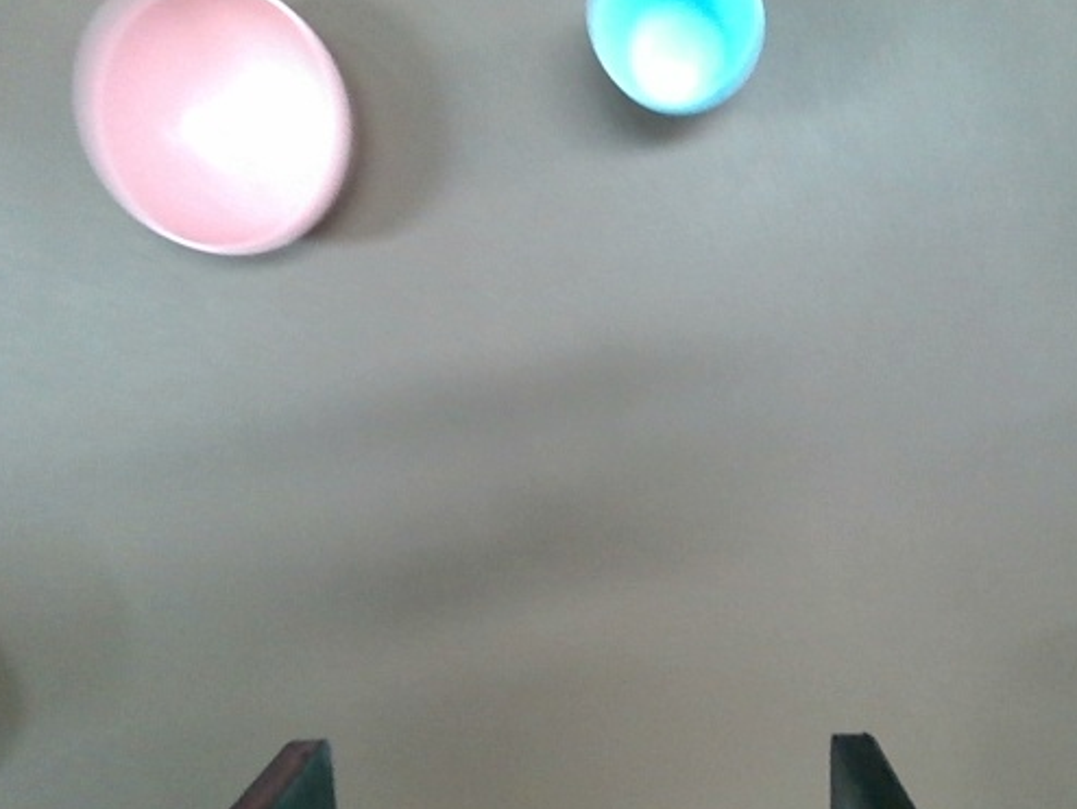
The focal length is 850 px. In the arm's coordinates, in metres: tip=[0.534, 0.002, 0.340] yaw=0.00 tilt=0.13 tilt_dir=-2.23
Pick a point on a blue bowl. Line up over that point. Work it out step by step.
Blue bowl: pixel (676, 20)
Where the gripper would land: (665, 411)
Error right in the image ≈ 0.007 m
Error up in the image ≈ 0.213 m
Image right, in the arm's axes = (cos(yaw), sin(yaw)) = (cos(0.00), sin(0.00)) = (1.000, 0.000)
Image up, in the arm's axes = (-sin(yaw), cos(yaw)) = (0.000, 1.000)
Move = error right · image right + error up · image up = 0.007 · (1.000, 0.000) + 0.213 · (0.000, 1.000) = (0.007, 0.213) m
Target = tip + move = (0.534, 0.002) + (0.007, 0.213) = (0.541, 0.215) m
Length of the move = √(0.007² + 0.213²) = 0.213 m
Lined up already (within 0.02 m)? 0.213 ≥ 0.02, so no
